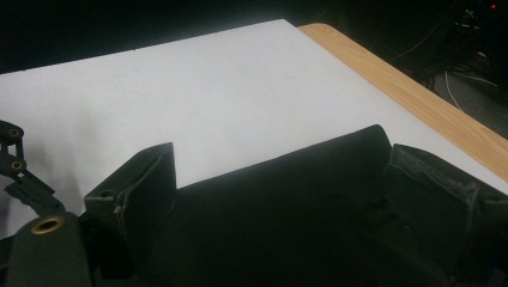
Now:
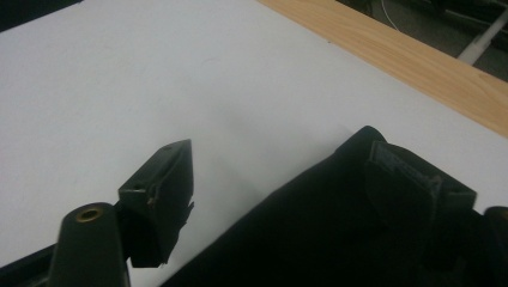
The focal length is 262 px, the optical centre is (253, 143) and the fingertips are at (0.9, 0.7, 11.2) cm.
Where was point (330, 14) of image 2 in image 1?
[377, 70]
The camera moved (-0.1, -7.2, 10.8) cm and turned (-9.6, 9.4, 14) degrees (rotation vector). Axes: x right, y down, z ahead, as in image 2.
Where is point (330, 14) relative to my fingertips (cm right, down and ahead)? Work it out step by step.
Same point in image 1: (377, 70)
Lens distortion: small
With the camera's turn undone = (377, 70) rotated by (9.6, -9.4, -14) degrees = (308, 2)
Parallax in x = 308 − 330 = -22 px
Pixels from centre = 308 − 253 = 55 px
Depth = (focal length × move right − pixels from centre × move ahead) ÷ parallax = (262 × (-0.1) − 55 × 10.8) ÷ (-22) = (-26.2 − 594) ÷ (-22) = -620.2 ÷ (-22) = 28.2 cm
Right of the camera = (x − centre x) × depth ÷ focal length = (330 − 253) × 28.2 ÷ 262 = 8.3 cm
Down from the camera = (y − centre y) × depth ÷ focal length = (14 − 143) × 28.2 ÷ 262 = -13.9 cm
Offset = (right, down, depth) − fingertips = (8.3, -13.9, 28.2) − (0.9, 0.7, 11.2) = (7.4, -14.6, 17.0) cm
If I closed now, would that point be between the fingertips? no
